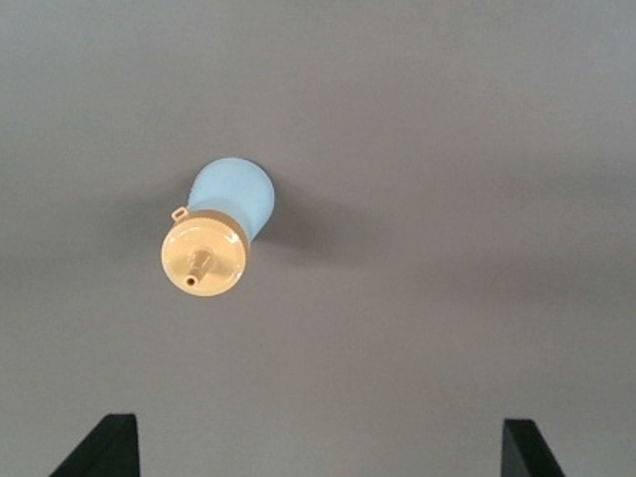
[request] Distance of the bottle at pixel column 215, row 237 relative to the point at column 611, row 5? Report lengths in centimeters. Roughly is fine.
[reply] 37 cm.
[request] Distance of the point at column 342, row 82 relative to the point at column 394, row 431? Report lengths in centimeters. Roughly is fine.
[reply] 34 cm.
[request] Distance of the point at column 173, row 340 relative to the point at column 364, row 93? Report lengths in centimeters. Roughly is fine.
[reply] 29 cm.
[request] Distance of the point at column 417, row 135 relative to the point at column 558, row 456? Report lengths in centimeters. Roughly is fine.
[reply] 36 cm.
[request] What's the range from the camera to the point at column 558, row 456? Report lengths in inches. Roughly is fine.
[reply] 24 in.
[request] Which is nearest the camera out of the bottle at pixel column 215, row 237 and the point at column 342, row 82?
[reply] The bottle at pixel column 215, row 237.
